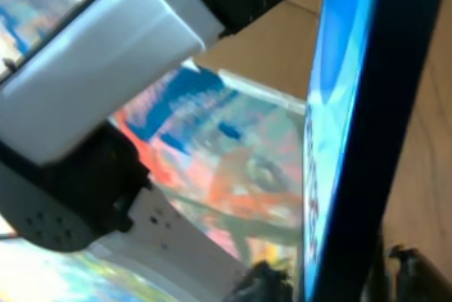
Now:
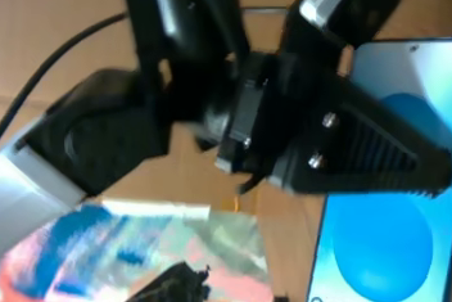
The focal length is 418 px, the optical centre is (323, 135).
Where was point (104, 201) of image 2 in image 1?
[220, 70]
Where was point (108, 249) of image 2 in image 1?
[213, 117]
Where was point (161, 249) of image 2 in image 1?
[258, 133]
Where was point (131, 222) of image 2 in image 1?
[239, 98]
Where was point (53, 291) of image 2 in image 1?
[158, 137]
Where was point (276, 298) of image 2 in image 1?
hidden
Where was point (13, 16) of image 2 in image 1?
out of view
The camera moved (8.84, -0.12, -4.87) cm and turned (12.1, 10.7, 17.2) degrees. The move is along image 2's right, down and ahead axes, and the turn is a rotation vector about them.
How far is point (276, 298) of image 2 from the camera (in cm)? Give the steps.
Match in image 1: hidden, so can't triangulate
Depth ≈ 67.5 cm
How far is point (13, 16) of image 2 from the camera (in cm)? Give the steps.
Match in image 1: out of view, so can't triangulate
Depth ≈ 74.5 cm
